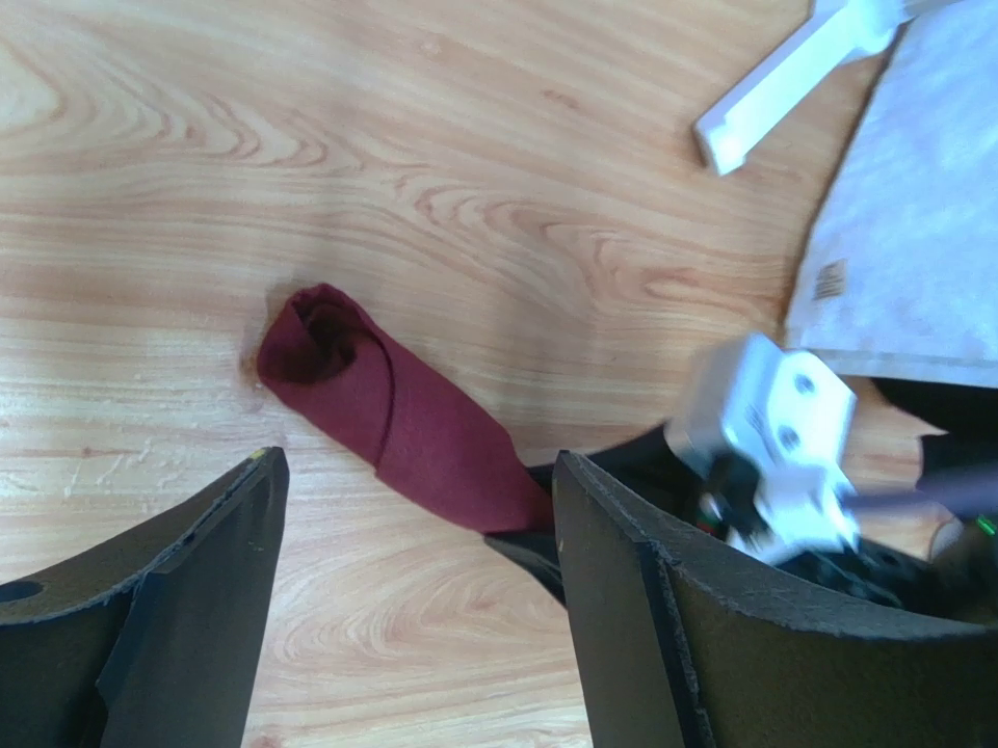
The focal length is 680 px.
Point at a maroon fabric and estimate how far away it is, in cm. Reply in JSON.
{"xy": [337, 370], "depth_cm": 27.6}
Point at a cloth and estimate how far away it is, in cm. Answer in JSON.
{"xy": [938, 276], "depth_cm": 38.7}
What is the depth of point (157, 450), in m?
0.268
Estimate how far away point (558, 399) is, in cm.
37.3
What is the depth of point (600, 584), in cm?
10.8
